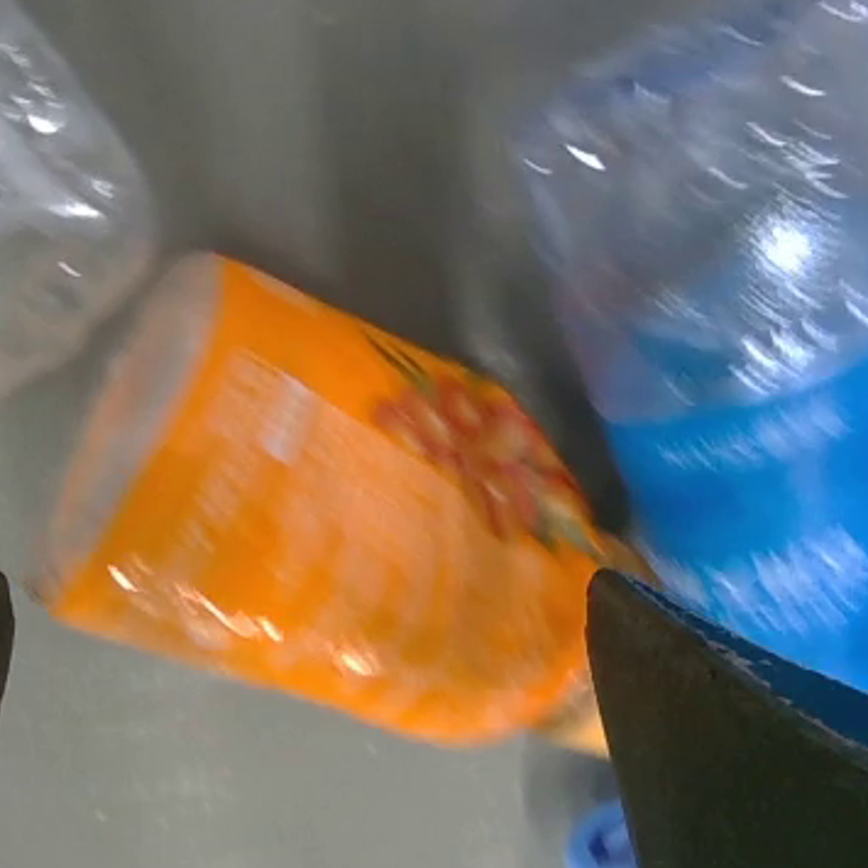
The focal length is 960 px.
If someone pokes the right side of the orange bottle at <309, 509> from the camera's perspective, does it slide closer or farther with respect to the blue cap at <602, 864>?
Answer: Farther.
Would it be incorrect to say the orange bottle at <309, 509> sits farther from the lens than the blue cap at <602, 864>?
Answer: Yes.
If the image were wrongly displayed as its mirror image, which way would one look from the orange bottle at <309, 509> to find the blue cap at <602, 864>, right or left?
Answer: Left.
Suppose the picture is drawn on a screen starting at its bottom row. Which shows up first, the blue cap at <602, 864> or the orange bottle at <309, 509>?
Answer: The blue cap.
